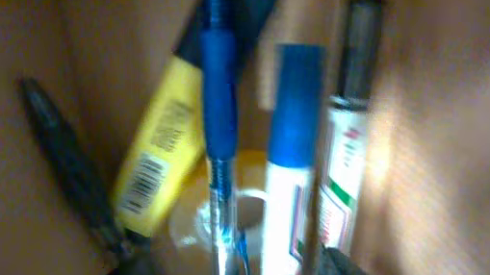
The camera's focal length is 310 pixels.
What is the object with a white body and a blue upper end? It is a marker with a blue cap.
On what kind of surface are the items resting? A brown surface
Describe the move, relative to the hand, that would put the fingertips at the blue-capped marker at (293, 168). Right: 1.8 cm; up: 2.1 cm; forward: 2.2 cm
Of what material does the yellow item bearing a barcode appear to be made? It appears to be made of plastic.
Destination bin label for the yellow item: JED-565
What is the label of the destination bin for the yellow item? The destination bin label is JED-565.
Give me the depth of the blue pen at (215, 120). 10.3 cm
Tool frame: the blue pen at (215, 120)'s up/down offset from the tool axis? Up: 3.7 cm
